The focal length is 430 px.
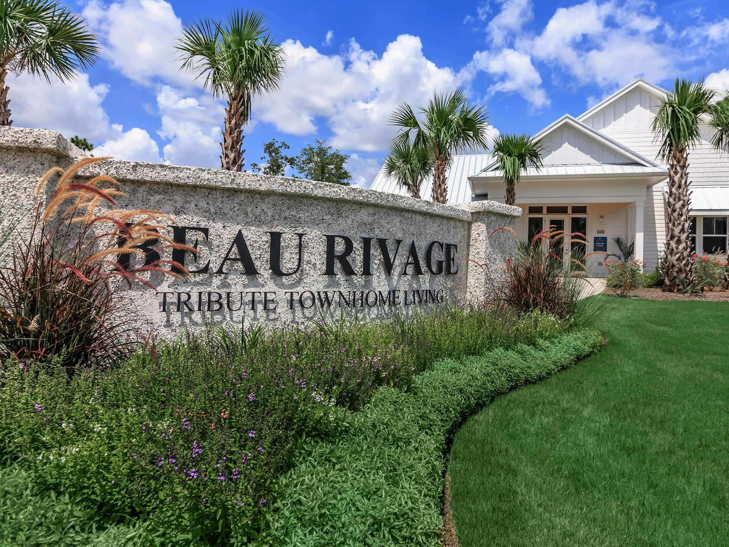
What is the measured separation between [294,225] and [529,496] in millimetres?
3538

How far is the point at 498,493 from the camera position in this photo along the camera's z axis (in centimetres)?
301

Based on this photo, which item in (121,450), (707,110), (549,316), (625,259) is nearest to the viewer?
(121,450)

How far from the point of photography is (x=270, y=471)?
7.55 ft

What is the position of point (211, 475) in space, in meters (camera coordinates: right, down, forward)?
(-0.73, 0.96, 2.08)

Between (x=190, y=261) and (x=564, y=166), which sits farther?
(x=564, y=166)

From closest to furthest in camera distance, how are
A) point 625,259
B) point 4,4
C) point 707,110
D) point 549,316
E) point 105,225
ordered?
point 105,225 → point 549,316 → point 4,4 → point 707,110 → point 625,259

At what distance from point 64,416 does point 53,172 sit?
7.55ft

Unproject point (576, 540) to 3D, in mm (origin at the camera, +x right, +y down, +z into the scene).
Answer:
(1265, 1592, 2561)

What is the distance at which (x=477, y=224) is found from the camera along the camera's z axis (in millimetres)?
7406

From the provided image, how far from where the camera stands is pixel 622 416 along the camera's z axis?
14.3 ft

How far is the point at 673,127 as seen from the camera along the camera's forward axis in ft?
45.2

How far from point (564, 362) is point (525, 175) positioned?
12391mm

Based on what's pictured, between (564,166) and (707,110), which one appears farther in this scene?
(564,166)

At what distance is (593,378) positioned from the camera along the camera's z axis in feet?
18.1

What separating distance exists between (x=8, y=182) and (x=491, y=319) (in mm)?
5633

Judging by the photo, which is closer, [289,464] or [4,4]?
[289,464]

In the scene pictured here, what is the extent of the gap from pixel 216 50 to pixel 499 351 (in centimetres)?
958

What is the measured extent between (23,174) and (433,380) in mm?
4081

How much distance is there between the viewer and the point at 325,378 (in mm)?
3342

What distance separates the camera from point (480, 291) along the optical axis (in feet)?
24.2

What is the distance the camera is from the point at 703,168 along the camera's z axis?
19089 millimetres

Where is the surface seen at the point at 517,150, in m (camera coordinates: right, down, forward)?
(5.33, -4.28, 14.87)
